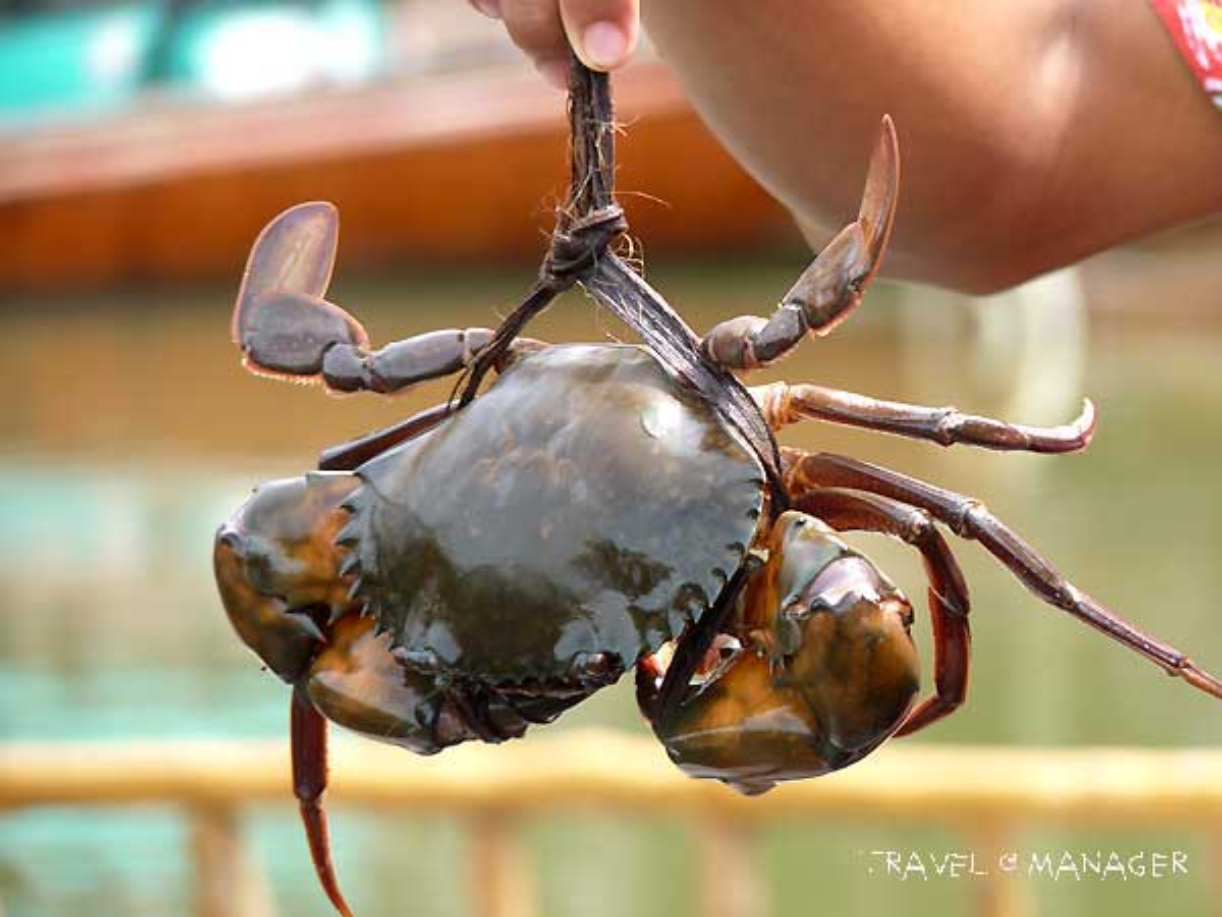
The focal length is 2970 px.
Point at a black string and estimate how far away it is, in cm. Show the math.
Location: (620, 280)
Opposite edges: (571, 56), (774, 508)
Span in pixels = sqrt((774 - 571)^2 + (508 - 56)^2) = 495 px
True span ≈ 14.4 cm
Distance from the camera = focal length * true span / span in pixels = 2970 * 14.4 / 495 = 86.4 cm
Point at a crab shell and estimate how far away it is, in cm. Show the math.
Location: (552, 520)
Opposite edges: (357, 598), (744, 447)
Span in pixels = sqrt((744 - 357)^2 + (598 - 447)^2) = 415 px
True span ≈ 12.1 cm
Distance from the camera = focal length * true span / span in pixels = 2970 * 12.1 / 415 = 86.6 cm
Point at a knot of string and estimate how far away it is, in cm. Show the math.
Location: (581, 245)
Opposite edges: (544, 282), (620, 206)
Span in pixels = sqrt((620 - 544)^2 + (282 - 206)^2) = 107 px
True span ≈ 3.1 cm
Distance from the camera = focal length * true span / span in pixels = 2970 * 3.1 / 107 = 86.0 cm
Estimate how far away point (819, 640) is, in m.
0.844
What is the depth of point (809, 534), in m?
0.856
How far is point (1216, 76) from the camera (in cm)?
106.9
